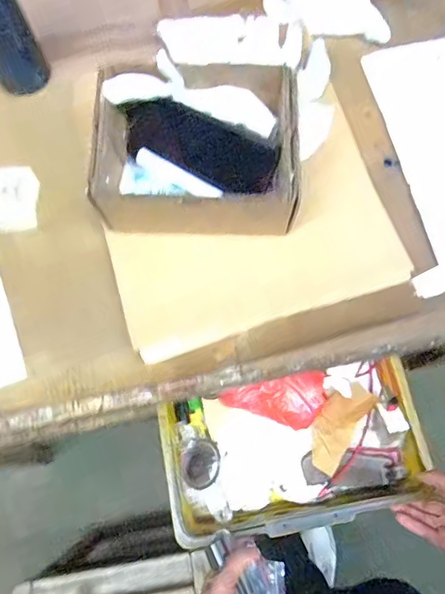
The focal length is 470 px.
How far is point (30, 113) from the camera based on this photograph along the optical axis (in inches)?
24.29

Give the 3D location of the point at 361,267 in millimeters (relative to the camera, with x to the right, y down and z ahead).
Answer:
(165, -35, 557)

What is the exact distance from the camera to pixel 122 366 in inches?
20.08

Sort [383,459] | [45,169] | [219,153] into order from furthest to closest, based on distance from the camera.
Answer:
[383,459] > [45,169] > [219,153]

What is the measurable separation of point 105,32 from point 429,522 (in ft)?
2.474

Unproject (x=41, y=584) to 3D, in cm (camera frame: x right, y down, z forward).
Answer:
(-32.9, 52.1, 84.8)

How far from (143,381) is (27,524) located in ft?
3.401

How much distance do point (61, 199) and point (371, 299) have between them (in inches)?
15.07

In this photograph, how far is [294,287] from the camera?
0.610 meters

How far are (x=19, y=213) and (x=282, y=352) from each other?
354 mm

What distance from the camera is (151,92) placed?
1.598 ft

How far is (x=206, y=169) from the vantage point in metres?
0.515

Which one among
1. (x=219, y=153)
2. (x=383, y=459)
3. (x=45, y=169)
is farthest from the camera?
(x=383, y=459)

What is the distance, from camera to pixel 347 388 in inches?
25.15

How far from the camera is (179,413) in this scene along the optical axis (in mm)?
690

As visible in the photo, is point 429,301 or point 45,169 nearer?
point 429,301

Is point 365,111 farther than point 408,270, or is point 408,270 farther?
point 365,111

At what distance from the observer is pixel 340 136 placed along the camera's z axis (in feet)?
1.849

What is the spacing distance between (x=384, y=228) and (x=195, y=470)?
41.9 centimetres

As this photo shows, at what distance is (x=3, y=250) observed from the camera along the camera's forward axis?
537mm

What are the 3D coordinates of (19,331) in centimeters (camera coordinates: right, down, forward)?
(-22.9, 3.9, 52.7)

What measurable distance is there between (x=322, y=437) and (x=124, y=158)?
44.5 centimetres
